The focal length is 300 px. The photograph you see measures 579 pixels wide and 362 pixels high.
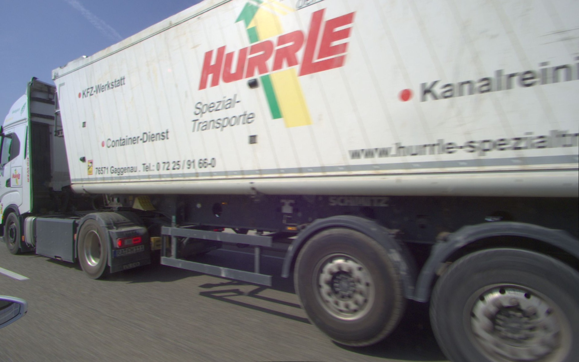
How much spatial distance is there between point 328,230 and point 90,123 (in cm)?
463

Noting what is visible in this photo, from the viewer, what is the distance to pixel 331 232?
10.6 ft

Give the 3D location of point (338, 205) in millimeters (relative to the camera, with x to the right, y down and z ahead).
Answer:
(535, 203, 3256)

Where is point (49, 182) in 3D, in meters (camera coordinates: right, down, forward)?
(-4.84, -0.08, 5.97)

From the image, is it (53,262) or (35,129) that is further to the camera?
(35,129)

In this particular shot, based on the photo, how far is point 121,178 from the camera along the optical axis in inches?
185

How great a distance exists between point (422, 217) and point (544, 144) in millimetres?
1134

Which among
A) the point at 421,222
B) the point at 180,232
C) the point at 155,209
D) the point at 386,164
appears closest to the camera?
the point at 386,164

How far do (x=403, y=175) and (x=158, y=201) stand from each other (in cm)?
452

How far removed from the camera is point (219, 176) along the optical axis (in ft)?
11.5

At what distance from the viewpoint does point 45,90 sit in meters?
6.53

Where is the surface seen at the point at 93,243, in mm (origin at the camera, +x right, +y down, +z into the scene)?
(-3384, 953, 5114)

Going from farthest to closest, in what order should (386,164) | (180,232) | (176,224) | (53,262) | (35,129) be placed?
(35,129) > (53,262) > (176,224) > (180,232) > (386,164)

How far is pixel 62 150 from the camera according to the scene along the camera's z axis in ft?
21.1

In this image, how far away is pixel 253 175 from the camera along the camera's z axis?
3.24 metres

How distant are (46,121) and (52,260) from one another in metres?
2.87

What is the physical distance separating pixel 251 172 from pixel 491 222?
7.80 feet

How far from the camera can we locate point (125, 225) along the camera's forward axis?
455cm

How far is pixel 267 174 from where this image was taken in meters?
3.13

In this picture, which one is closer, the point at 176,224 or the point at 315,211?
the point at 315,211

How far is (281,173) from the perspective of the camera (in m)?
3.06

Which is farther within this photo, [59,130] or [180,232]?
[59,130]

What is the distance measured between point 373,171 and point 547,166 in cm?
112
